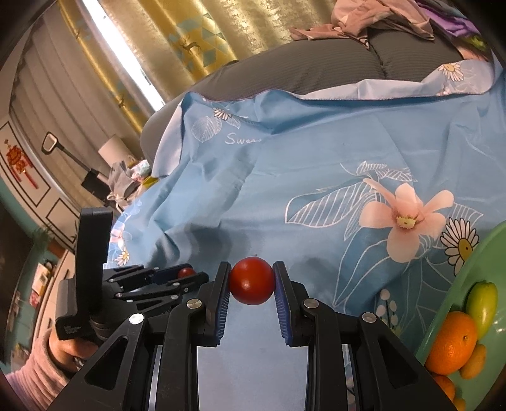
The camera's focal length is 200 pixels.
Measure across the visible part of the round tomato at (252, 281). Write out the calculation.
Real size ≈ 2.9 cm
Opposite edges: (252, 256), (252, 305)
Size in the image = 305 − 256 = 49 px
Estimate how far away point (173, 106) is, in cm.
48.5
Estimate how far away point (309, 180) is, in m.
0.246
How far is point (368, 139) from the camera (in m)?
0.248
